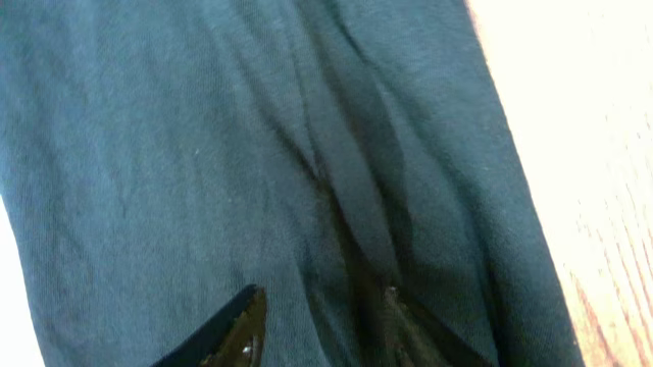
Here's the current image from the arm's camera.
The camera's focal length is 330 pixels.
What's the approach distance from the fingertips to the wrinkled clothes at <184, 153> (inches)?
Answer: Close to 1.7 in.
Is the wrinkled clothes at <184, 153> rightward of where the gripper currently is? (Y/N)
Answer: N
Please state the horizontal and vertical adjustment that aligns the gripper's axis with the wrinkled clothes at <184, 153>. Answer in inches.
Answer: The gripper should go 2.0 in left and 1.2 in up.
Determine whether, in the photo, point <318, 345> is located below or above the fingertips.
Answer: In the photo, point <318, 345> is below the fingertips.
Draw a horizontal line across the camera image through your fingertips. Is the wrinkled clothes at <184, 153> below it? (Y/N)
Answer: N.
